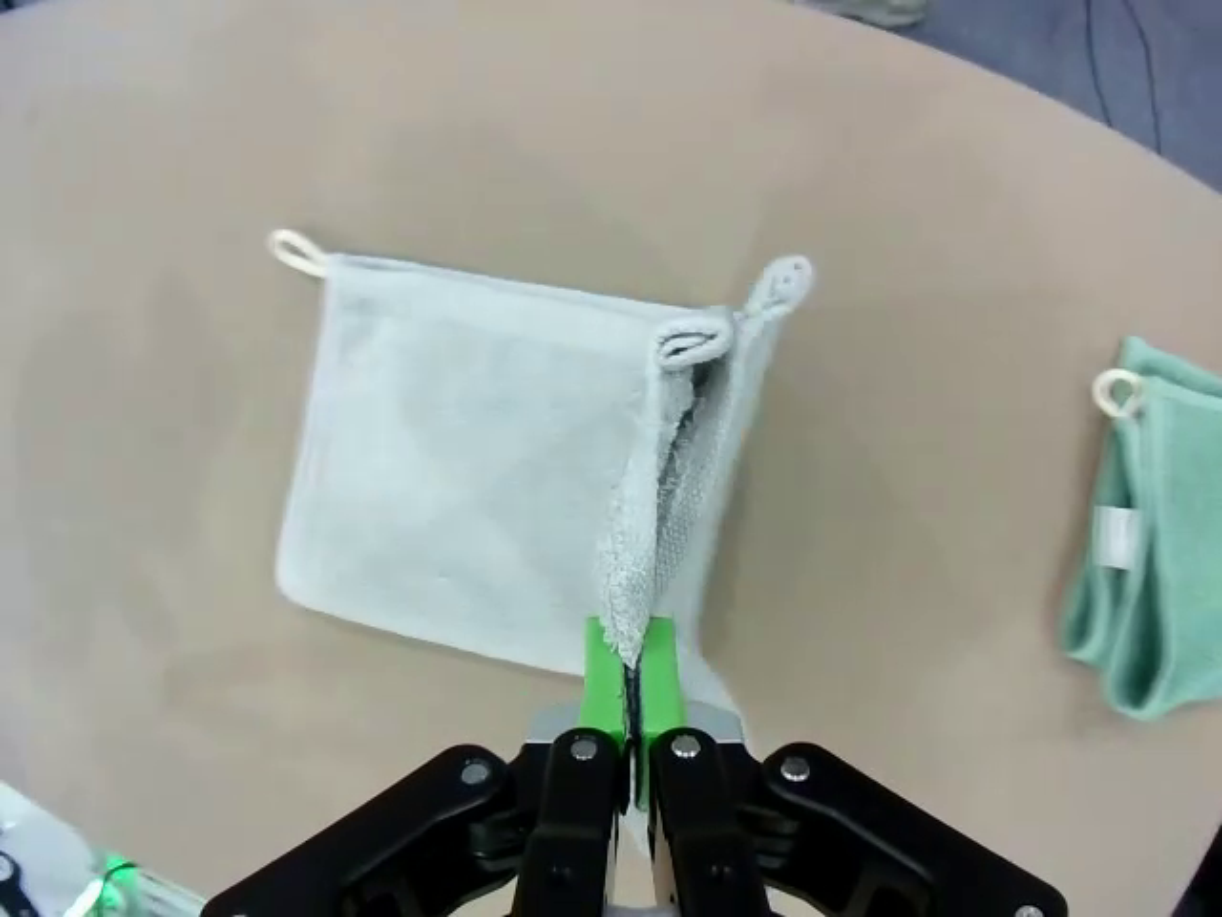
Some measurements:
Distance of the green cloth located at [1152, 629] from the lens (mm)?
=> about 279 millimetres
